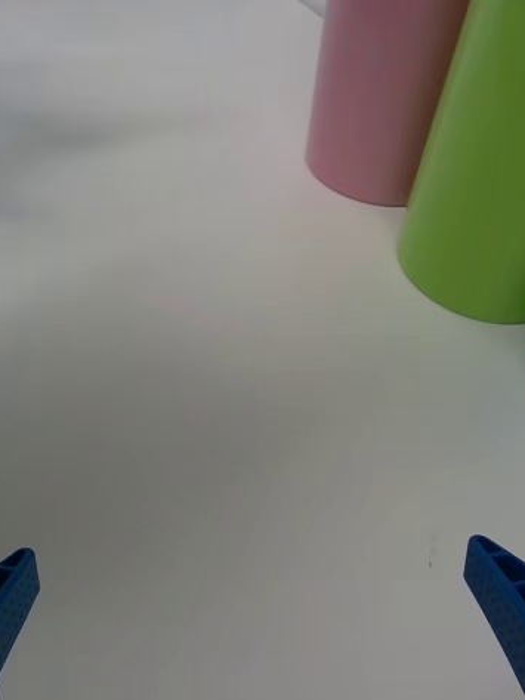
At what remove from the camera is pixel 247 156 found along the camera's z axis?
60.8 centimetres

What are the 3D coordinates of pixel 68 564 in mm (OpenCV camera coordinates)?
(-108, 119, 312)

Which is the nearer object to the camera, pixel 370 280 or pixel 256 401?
pixel 256 401

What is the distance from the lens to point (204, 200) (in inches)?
21.66

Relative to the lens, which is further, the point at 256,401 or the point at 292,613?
the point at 256,401

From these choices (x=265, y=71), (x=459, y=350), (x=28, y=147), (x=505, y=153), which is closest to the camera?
(x=505, y=153)

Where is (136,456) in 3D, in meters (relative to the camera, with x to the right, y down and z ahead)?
(-0.079, 0.067, 0.362)

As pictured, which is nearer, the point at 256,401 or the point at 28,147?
the point at 256,401

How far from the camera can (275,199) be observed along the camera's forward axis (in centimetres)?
56.2

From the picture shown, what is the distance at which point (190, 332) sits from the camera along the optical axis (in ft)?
1.437

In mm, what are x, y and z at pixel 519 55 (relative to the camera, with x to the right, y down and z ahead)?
(147, -168, 348)

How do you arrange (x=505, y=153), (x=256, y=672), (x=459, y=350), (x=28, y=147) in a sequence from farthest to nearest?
(x=28, y=147)
(x=459, y=350)
(x=505, y=153)
(x=256, y=672)

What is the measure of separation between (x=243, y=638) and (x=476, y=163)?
334 millimetres

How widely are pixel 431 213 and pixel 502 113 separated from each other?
0.095m

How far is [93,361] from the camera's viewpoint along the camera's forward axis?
0.410m

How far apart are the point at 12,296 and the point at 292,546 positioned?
0.934 feet

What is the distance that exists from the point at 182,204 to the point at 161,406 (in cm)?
22.9

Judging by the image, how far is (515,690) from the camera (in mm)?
289

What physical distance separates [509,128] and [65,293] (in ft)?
1.082

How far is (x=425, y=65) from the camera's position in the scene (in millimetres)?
473

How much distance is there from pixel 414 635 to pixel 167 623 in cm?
13.3

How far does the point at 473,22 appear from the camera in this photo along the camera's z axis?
0.377 m

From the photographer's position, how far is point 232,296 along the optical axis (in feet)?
1.534
